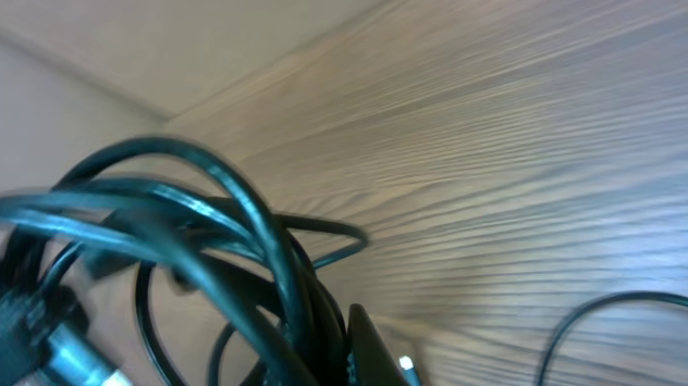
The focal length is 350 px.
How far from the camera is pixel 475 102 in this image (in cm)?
31.5

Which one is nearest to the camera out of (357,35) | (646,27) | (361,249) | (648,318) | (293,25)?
(648,318)

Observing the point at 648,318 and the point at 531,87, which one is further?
the point at 531,87

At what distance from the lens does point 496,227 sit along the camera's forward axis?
0.891ft

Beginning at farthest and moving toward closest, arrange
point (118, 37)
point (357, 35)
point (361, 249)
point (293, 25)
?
point (118, 37)
point (293, 25)
point (357, 35)
point (361, 249)

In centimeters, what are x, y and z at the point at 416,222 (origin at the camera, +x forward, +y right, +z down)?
(31.8, 6.5, 2.6)

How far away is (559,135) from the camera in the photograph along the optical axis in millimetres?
262

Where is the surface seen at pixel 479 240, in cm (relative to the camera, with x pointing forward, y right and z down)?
(27.7, 10.6, 3.7)

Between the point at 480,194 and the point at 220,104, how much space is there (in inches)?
21.36

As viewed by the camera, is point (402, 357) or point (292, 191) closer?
point (402, 357)

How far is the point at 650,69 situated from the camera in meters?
0.24

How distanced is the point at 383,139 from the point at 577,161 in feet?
0.58

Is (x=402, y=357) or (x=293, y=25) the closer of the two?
(x=402, y=357)

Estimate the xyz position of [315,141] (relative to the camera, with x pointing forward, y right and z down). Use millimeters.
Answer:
(447, -36, -65)

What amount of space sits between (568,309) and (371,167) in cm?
21.1

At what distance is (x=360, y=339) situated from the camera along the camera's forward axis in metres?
0.07

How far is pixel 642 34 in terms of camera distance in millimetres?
246

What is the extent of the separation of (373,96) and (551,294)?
0.27 m

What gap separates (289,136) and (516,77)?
0.29 meters

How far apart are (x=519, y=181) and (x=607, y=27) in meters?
0.13

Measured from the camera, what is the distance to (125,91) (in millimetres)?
747

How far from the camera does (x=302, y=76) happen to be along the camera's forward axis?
1.681 feet

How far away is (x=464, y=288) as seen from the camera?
274 mm
